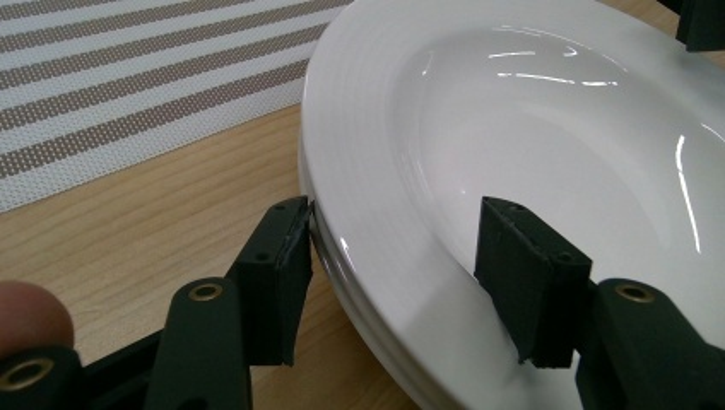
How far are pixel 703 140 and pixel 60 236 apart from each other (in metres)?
0.258

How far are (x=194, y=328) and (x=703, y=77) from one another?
23.4 cm

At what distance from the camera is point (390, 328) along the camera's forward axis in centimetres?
7.6

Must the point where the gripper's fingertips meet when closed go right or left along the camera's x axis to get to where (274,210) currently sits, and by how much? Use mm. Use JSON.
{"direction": "left", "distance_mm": 31}

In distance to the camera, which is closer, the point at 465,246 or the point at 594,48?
the point at 465,246

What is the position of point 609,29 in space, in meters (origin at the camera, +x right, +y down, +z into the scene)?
(0.121, -0.086, 0.181)

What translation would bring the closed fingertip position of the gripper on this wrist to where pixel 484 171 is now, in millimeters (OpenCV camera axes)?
(40, -21, 37)

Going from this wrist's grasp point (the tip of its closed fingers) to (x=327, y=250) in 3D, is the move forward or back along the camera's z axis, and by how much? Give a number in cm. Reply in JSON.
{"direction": "back", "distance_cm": 2.5}

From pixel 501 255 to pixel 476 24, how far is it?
123 mm

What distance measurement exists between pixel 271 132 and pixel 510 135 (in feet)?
0.353

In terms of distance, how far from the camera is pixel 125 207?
0.136m

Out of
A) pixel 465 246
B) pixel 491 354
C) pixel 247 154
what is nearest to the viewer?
pixel 491 354

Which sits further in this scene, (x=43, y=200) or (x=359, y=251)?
(x=43, y=200)

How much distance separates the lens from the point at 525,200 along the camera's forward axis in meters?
0.149

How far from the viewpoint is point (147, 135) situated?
0.504 ft

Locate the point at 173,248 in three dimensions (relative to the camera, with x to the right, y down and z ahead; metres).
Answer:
(-0.068, 0.015, 0.132)

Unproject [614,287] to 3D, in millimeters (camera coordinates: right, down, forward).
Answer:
(43, 14, 63)

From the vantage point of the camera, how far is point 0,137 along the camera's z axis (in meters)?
0.140

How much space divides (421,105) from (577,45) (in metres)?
0.089

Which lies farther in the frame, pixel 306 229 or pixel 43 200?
pixel 43 200

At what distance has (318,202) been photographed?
0.089 m

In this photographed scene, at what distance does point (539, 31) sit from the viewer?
17.1 centimetres

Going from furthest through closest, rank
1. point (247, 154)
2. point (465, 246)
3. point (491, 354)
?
1. point (247, 154)
2. point (465, 246)
3. point (491, 354)

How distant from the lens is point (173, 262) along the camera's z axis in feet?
0.426

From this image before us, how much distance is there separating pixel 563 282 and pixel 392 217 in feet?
0.129

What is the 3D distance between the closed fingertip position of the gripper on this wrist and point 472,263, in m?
0.029

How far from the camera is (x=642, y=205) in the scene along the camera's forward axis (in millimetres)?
161
